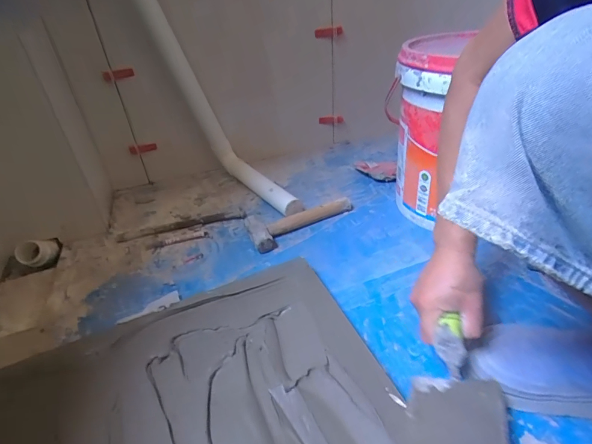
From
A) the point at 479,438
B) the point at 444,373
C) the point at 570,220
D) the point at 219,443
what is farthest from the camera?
the point at 444,373

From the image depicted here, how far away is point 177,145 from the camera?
102.4cm

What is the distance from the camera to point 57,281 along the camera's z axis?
715 millimetres

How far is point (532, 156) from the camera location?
22.7 cm

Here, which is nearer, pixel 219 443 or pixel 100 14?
pixel 219 443

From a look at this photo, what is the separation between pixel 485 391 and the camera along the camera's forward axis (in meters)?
0.397

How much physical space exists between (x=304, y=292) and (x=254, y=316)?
0.088 metres

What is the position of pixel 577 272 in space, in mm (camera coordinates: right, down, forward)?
(207, 37, 259)

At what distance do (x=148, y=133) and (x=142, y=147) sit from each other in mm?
41

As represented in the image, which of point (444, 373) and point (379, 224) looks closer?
point (444, 373)

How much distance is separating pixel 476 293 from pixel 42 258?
2.728 feet

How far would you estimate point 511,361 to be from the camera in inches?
17.06

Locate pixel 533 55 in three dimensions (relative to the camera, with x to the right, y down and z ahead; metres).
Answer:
(0.147, -0.103, 0.218)

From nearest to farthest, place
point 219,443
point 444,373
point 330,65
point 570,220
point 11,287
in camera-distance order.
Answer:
1. point 570,220
2. point 219,443
3. point 444,373
4. point 11,287
5. point 330,65

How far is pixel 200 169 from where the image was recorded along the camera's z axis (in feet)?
3.766

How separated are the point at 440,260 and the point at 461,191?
0.214 meters

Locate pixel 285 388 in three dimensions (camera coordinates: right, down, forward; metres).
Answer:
(-0.013, 0.205, 0.433)

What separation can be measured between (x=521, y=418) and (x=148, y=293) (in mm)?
605

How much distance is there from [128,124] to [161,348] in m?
0.633

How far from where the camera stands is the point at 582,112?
0.659 ft

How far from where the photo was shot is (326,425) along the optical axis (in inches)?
15.63

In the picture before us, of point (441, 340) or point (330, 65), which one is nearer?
point (441, 340)

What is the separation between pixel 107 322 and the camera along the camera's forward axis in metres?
0.616
